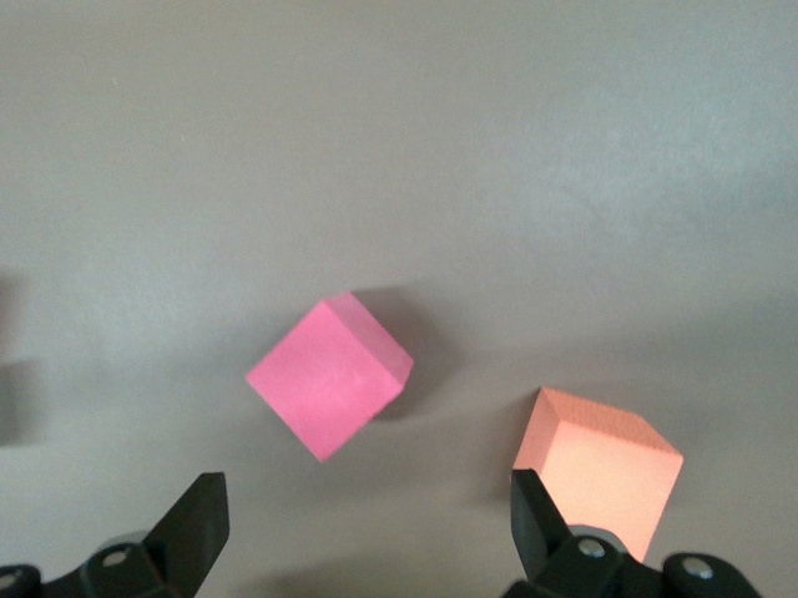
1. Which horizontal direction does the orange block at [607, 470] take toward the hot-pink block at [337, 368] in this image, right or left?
Left
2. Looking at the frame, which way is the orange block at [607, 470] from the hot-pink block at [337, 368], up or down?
Down
